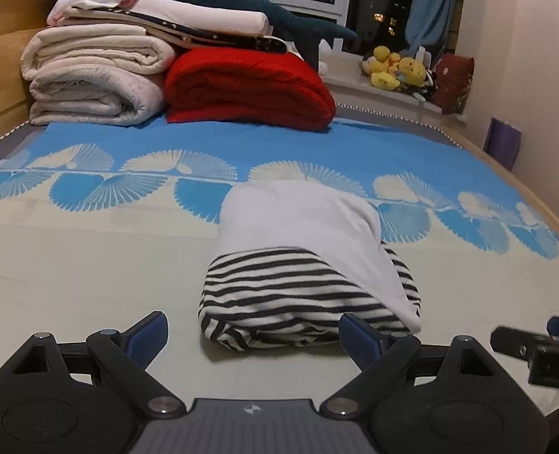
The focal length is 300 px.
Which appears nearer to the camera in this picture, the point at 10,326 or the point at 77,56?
the point at 10,326

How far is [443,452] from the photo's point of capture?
0.04m

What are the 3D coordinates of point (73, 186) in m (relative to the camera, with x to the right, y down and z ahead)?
(-0.428, -0.091, 0.525)

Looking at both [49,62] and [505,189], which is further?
[505,189]

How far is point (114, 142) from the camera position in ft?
2.40

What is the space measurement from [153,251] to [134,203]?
0.490 ft

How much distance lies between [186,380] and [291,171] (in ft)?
1.82

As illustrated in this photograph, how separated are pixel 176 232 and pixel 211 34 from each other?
767 millimetres

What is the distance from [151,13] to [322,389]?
3.723 feet

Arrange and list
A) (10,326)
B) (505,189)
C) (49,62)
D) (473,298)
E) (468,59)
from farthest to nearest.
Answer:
(468,59), (505,189), (49,62), (473,298), (10,326)

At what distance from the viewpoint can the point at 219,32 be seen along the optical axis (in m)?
0.85

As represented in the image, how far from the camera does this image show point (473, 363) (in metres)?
0.07

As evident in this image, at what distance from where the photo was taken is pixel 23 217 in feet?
1.38

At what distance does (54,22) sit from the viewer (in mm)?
672

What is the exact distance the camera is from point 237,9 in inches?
34.38

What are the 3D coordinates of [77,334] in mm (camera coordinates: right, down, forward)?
(-234, 123, 278)

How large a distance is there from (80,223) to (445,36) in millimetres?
2325

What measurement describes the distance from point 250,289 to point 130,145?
2.060 feet

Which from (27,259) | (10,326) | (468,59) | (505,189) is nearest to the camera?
(10,326)

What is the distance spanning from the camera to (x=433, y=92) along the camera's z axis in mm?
1456

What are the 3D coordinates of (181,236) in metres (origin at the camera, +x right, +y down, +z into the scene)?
(-0.151, 0.013, 0.451)

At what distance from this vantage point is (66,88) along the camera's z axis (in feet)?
2.50

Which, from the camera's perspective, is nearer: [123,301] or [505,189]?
[123,301]
